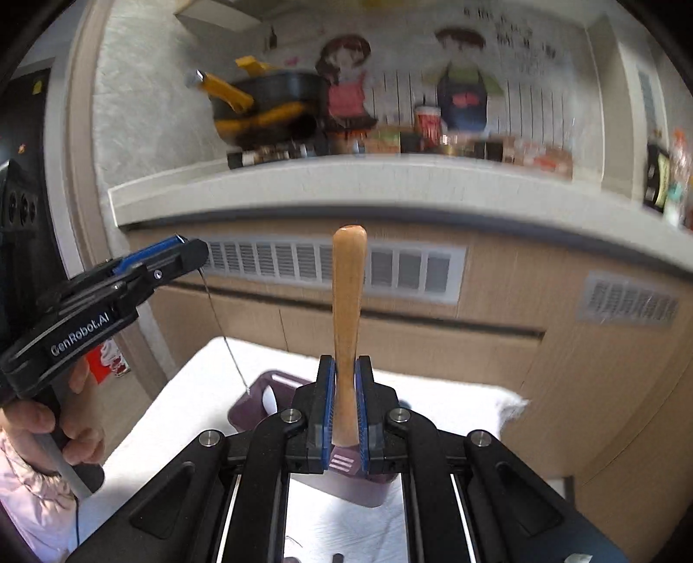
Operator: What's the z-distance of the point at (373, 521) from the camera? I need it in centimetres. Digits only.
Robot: 22.3
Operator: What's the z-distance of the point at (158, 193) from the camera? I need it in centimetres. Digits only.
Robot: 39.7
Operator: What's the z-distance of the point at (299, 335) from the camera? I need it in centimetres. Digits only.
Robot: 48.0
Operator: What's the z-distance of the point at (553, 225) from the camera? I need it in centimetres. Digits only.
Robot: 23.2
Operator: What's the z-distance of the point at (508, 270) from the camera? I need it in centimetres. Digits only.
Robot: 30.0
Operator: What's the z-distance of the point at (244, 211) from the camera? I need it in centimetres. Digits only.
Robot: 38.9
